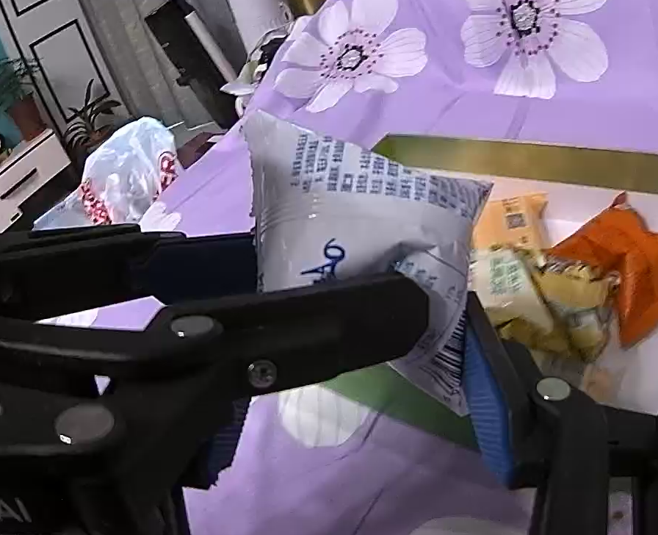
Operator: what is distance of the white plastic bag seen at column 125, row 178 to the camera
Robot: 82.7 centimetres.
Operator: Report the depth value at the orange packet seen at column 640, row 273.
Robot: 20.7 centimetres.
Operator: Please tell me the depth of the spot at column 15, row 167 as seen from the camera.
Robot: 169.4 centimetres.
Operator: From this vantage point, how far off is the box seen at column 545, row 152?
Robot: 28.5 centimetres.
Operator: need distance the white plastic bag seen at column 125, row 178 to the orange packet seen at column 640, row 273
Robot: 86.6 centimetres.
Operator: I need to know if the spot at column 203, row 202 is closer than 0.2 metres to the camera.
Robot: No.
